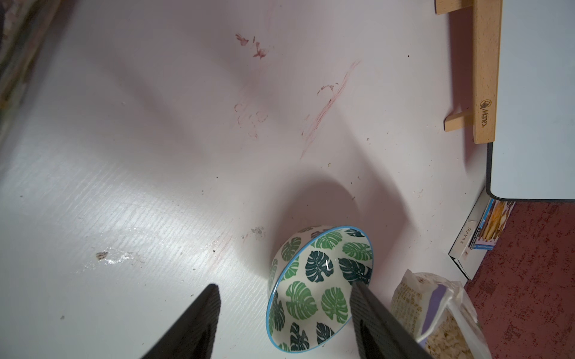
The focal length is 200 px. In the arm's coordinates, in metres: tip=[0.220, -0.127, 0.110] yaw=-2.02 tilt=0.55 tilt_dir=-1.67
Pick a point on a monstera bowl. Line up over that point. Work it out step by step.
Monstera bowl: pixel (324, 259)
Where the gripper would land: (228, 209)
Error right in the image ≈ 0.101 m
Error up in the image ≈ -0.077 m
Image right, in the arm's axes = (cos(yaw), sin(yaw)) = (cos(-2.02), sin(-2.02)) = (-0.434, -0.901)
Image up, in the arm's axes = (-sin(yaw), cos(yaw)) = (0.901, -0.434)
Move = error right × image right + error up × image up = 0.101 × (-0.434, -0.901) + (-0.077) × (0.901, -0.434) = (-0.113, -0.058) m
Target = tip + move = (0.220, -0.127) + (-0.113, -0.058) = (0.107, -0.185) m
Distance to move = √((-0.113)² + (-0.058)²) = 0.127 m
Lined up to begin with (within 0.02 m)? 0.127 ≥ 0.02, so no
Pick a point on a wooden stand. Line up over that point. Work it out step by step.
Wooden stand: pixel (480, 117)
Where the gripper would land: (228, 209)
Error right in the image ≈ 0.319 m
Error up in the image ≈ 0.072 m
Image right, in the arm's axes = (cos(yaw), sin(yaw)) = (cos(-2.02), sin(-2.02)) = (-0.434, -0.901)
Image up, in the arm's axes = (-sin(yaw), cos(yaw)) = (0.901, -0.434)
Move = error right × image right + error up × image up = 0.319 × (-0.434, -0.901) + 0.072 × (0.901, -0.434) = (-0.074, -0.319) m
Target = tip + move = (0.220, -0.127) + (-0.074, -0.319) = (0.146, -0.446) m
Distance to move = √((-0.074)² + (-0.319)²) = 0.327 m
Lined up to begin with (within 0.02 m)? 0.327 ≥ 0.02, so no
